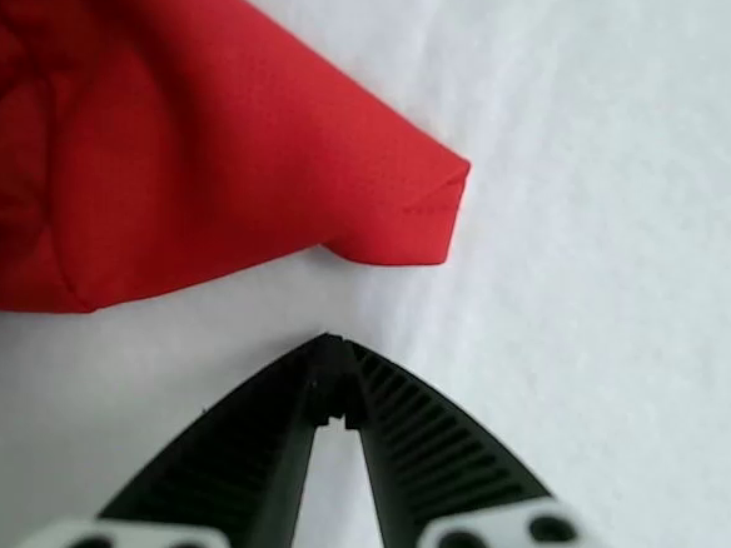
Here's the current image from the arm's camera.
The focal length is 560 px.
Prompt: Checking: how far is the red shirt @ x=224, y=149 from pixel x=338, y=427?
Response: About 7.0 centimeters

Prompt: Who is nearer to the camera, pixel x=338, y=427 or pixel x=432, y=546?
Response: Pixel x=432, y=546

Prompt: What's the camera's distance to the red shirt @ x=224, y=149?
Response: About 11.0 centimeters

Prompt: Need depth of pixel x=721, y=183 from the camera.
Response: About 11.6 centimeters

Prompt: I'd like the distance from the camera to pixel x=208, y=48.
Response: About 10.5 centimeters

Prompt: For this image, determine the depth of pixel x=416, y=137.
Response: About 11.5 centimeters

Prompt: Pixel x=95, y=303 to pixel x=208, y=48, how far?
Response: About 6.1 centimeters

